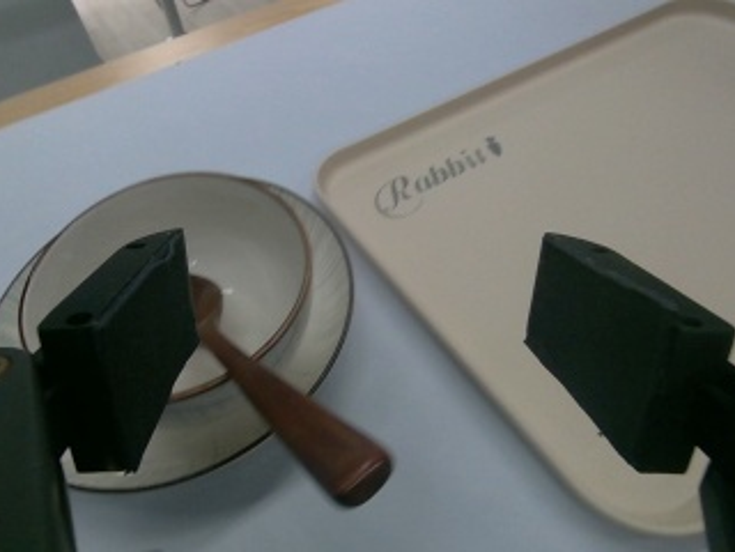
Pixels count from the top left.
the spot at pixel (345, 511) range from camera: 8 in
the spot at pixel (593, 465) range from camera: 8 in
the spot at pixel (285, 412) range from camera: 5 in
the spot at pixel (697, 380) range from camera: 3 in
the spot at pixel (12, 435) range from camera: 2 in
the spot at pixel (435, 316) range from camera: 10 in
